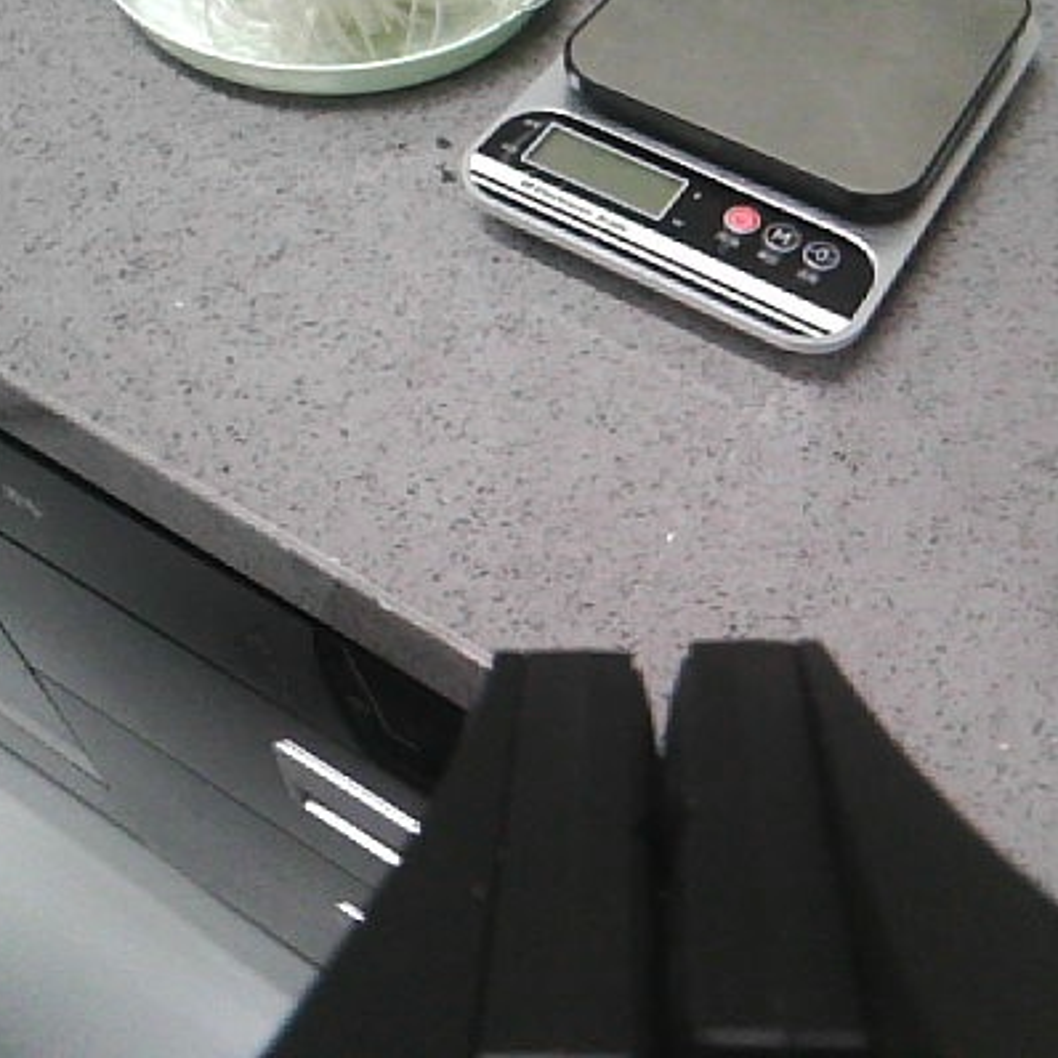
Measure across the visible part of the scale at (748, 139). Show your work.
Real span ≈ 14.1 cm
Opposite edges: (602, 5), (938, 210)
Apparent span = √((938 − 602)² + (210 − 5)²) = 394 px
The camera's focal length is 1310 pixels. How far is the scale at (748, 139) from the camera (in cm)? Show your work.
Distance = focal length × real span / apparent span = 1310 × 14.1 / 394 = 46.9 cm
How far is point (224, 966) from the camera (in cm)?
105.7
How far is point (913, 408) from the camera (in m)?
0.41
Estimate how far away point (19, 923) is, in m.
1.07
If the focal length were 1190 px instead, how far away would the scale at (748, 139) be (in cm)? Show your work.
Distance = focal length × real span / apparent span = 1190 × 14.1 / 394 = 42.6 cm
